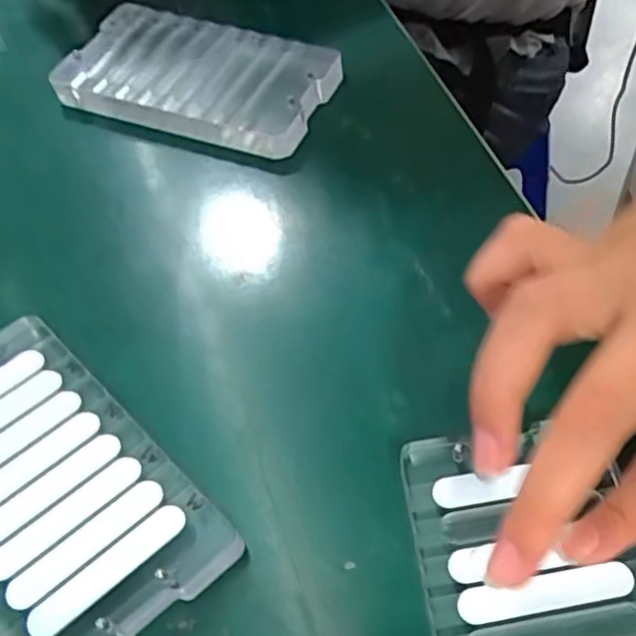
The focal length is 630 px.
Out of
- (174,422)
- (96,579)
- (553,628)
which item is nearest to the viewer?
(553,628)

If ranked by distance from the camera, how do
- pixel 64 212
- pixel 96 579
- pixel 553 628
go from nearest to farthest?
pixel 553 628, pixel 96 579, pixel 64 212

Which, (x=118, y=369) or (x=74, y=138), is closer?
(x=118, y=369)

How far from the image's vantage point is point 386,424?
0.713 ft

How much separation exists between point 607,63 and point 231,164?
1.535 metres

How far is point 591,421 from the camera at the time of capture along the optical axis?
14.1cm

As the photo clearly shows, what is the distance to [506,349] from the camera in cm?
15.5

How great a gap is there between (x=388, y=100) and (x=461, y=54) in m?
0.340

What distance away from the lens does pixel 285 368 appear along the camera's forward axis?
238 mm

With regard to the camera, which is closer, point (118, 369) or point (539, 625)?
point (539, 625)

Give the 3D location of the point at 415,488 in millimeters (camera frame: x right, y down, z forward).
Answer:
(31, 54, 190)

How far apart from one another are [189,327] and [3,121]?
0.164 m

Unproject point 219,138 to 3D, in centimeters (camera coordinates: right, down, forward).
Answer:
(-4.2, -7.9, 32.1)

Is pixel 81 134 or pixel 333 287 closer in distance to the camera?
pixel 333 287

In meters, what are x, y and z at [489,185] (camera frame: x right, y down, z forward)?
(0.077, -0.056, 0.284)

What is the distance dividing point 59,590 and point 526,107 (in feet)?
2.041

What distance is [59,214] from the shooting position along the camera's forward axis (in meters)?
0.316

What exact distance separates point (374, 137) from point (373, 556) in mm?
204

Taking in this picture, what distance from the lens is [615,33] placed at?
1.518 metres

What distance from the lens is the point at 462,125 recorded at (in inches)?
12.32

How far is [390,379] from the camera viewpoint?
228mm

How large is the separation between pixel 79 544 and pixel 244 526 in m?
0.049

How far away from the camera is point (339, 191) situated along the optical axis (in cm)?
29.3
